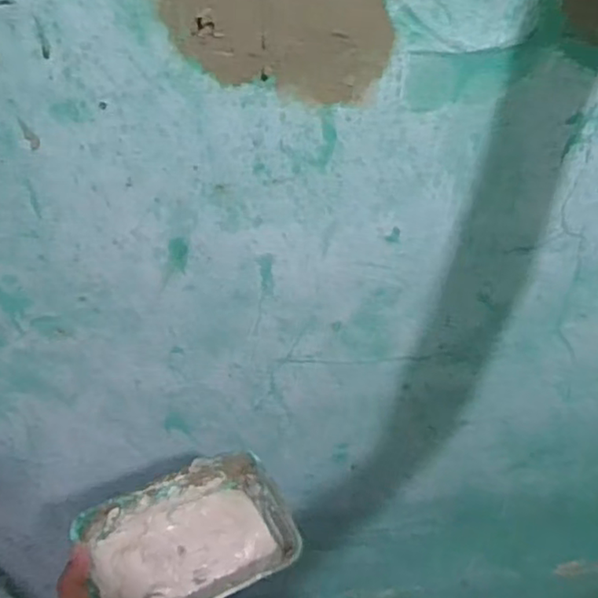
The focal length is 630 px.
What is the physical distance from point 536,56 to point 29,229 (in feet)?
1.240

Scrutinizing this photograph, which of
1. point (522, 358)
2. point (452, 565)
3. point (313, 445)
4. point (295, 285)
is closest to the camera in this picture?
point (295, 285)

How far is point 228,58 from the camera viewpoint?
0.391m

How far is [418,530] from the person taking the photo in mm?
1017

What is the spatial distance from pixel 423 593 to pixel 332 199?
1.040m

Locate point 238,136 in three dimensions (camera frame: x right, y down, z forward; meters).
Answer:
(-0.042, -0.112, 0.432)

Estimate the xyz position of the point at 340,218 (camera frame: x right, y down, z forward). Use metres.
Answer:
(0.033, -0.064, 0.501)

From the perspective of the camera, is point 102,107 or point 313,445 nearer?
point 102,107

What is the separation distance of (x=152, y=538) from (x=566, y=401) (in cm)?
51.1

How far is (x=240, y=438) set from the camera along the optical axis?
727 mm

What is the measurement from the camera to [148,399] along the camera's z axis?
654 millimetres

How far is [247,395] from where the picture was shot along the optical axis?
0.668m

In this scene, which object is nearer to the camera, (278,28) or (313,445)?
(278,28)

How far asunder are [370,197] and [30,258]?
0.272m

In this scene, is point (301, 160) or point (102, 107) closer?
point (102, 107)

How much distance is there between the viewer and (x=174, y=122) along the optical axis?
0.418 meters

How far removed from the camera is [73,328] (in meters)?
0.560

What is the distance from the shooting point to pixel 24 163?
1.397 ft

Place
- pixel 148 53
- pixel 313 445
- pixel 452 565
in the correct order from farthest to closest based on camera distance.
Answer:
pixel 452 565 → pixel 313 445 → pixel 148 53

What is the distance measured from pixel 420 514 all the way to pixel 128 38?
82.7 cm

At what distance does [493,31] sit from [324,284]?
0.243m

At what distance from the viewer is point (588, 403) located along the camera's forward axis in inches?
30.27

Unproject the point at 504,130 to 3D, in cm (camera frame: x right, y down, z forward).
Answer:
(14.9, -12.2, 45.9)
